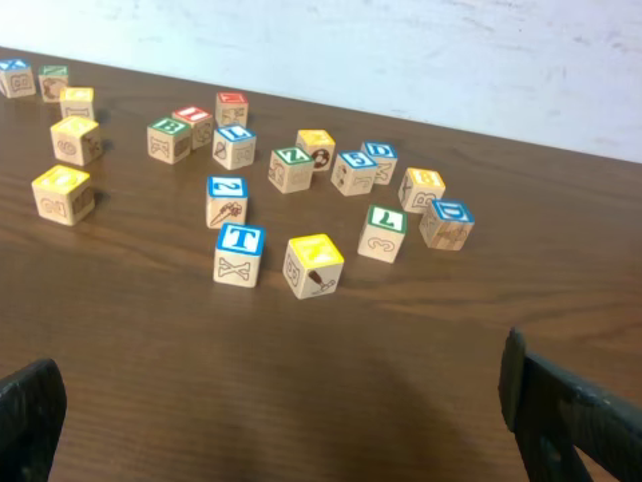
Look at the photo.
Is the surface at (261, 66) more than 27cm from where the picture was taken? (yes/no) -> Yes
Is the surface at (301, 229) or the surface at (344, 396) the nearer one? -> The surface at (344, 396) sits closer.
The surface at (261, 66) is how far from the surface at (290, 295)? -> About 36.5cm.
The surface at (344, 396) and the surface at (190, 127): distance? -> roughly 27.9cm
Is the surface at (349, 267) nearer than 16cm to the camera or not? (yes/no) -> No
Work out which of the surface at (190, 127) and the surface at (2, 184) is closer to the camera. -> Should be the surface at (2, 184).
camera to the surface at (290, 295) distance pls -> Roughly 29.7cm from the viewpoint.
